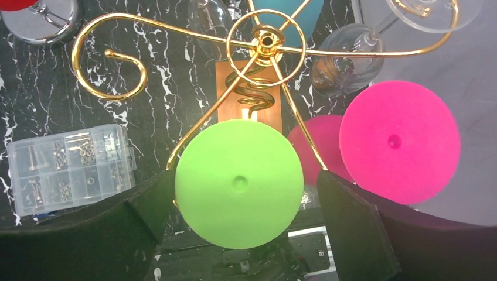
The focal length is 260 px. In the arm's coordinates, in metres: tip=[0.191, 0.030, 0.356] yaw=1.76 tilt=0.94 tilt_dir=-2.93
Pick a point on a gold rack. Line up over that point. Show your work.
Gold rack: pixel (266, 49)
Where the gripper would land: (245, 175)
Error right in the picture: about 0.013 m
Error up in the picture: about 0.085 m
Picture right, in the arm's axes = (cos(yaw), sin(yaw)) = (cos(1.76), sin(1.76)) = (-0.188, 0.982)
Picture up, in the arm's axes = (-sin(yaw), cos(yaw)) = (-0.982, -0.188)
Move = error right * picture right + error up * picture up = 0.013 * (-0.188, 0.982) + 0.085 * (-0.982, -0.188) = (-0.086, -0.003) m
Goal = tip + move = (0.191, 0.030) + (-0.086, -0.003) = (0.105, 0.027) m
Distance to move = sqrt((-0.086)^2 + (-0.003)^2) = 0.086 m
Lined up before moving (within 0.02 m)? 0.086 >= 0.02, so no
